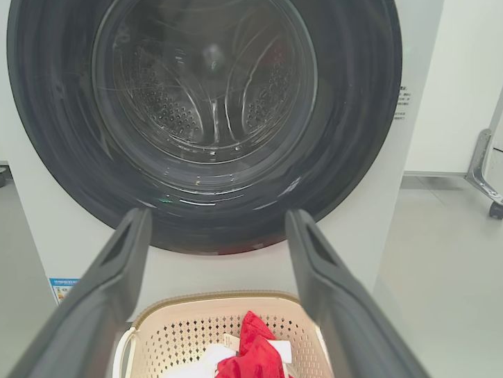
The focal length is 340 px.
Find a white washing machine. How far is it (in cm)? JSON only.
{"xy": [205, 46], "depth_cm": 45.2}
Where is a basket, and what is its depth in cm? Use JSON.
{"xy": [183, 324], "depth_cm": 52.7}
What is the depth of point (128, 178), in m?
0.48
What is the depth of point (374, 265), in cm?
55.7
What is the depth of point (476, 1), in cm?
87.4
